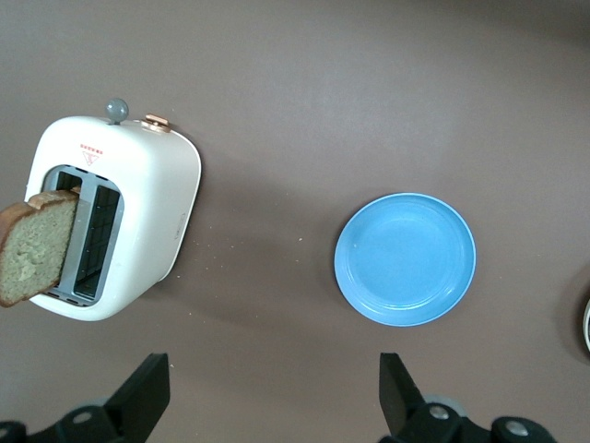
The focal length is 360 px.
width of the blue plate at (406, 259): 0.202 metres.
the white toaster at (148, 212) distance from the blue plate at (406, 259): 0.358 metres.
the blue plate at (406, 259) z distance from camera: 0.528 metres.
